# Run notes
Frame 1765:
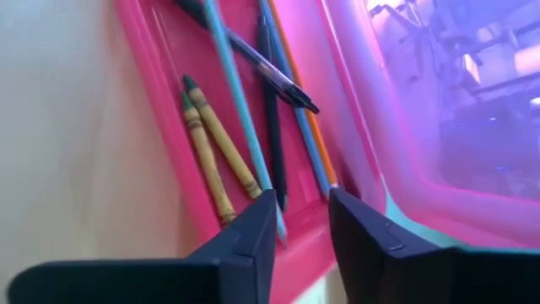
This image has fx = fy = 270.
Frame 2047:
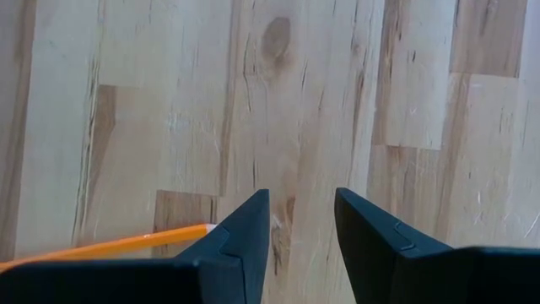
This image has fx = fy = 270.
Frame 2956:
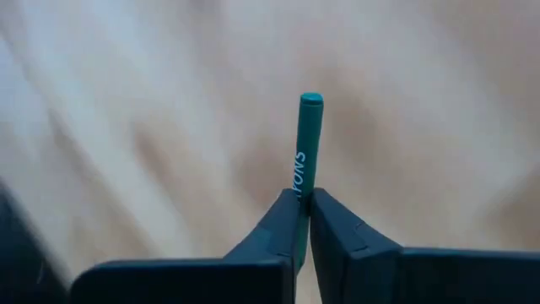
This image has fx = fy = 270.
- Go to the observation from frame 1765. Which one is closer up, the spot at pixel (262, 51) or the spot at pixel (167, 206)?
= spot at pixel (167, 206)
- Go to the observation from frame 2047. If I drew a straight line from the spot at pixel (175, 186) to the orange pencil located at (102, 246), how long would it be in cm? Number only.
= 6.0
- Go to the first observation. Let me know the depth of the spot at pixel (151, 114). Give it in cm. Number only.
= 15.7
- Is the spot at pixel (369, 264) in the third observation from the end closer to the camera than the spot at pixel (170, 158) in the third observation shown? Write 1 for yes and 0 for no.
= 1
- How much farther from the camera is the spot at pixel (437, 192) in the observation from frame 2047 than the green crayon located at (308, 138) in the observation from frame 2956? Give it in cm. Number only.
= 8.0
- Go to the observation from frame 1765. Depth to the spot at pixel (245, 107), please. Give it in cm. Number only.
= 17.7
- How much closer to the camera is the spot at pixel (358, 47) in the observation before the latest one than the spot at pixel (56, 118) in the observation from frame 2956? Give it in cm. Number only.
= 3.8
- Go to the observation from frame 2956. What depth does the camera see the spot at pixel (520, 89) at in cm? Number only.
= 12.4
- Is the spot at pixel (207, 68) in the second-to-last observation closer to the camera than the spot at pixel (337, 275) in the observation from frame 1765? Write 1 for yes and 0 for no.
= 1
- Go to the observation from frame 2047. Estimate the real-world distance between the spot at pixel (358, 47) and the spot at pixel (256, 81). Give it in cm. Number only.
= 6.8
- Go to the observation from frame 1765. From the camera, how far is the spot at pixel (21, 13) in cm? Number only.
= 13.0
